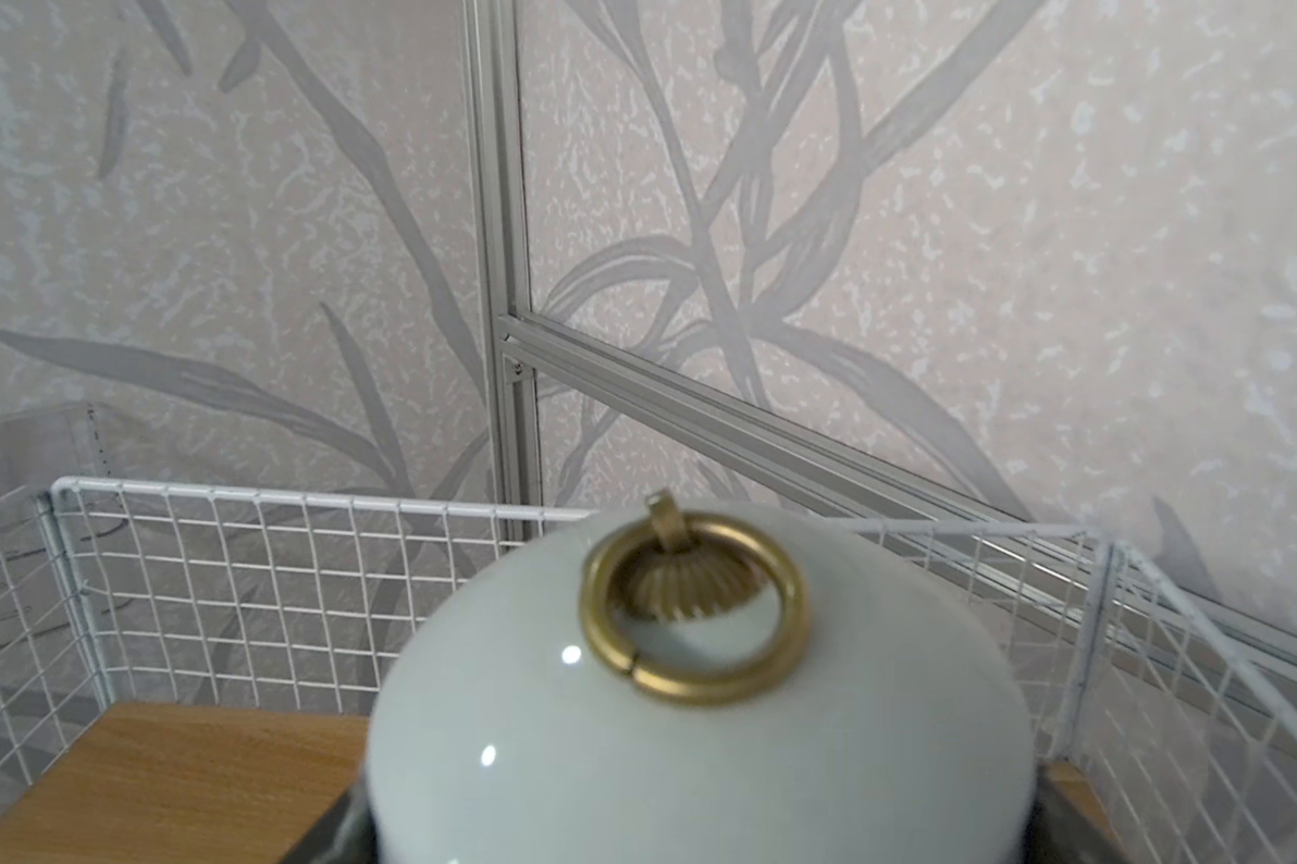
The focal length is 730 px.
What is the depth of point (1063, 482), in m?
0.36
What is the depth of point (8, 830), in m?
0.18
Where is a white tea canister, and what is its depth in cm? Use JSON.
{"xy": [700, 794], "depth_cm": 6.2}
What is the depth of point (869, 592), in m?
0.08
